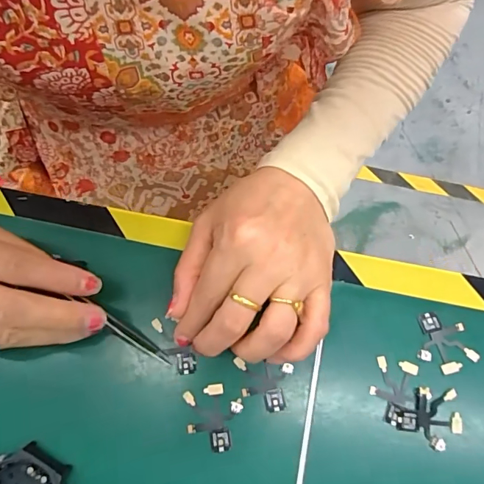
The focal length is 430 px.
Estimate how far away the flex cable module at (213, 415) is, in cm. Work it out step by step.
Edge pixels: (215, 384), (215, 453)
Physical size ≈ 3.9 cm
Size in pixels = 453 − 384 = 69 px
Distance from the camera = focal length × physical size ÷ size in pixels = 430 × 3.9 ÷ 69 = 24.3 cm
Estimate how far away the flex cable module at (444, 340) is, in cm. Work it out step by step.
Edge pixels: (417, 355), (480, 355)
Physical size ≈ 3.7 cm
Size in pixels = 480 − 417 = 63 px
Distance from the camera = focal length × physical size ÷ size in pixels = 430 × 3.7 ÷ 63 = 25.3 cm
